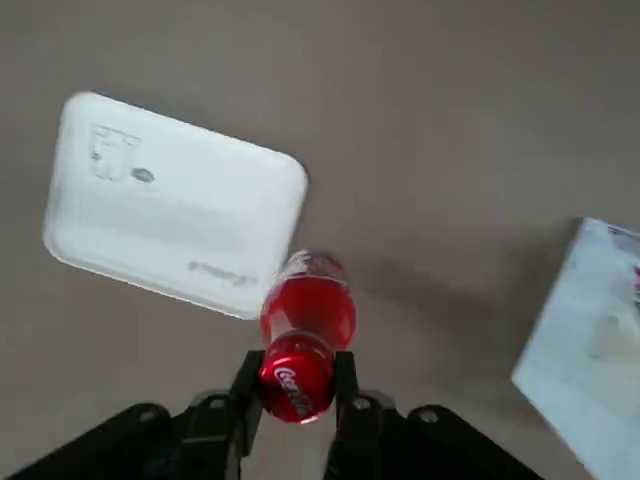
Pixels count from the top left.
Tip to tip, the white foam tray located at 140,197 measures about 12.5 inches.
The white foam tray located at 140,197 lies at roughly 19.6 inches from the camera.
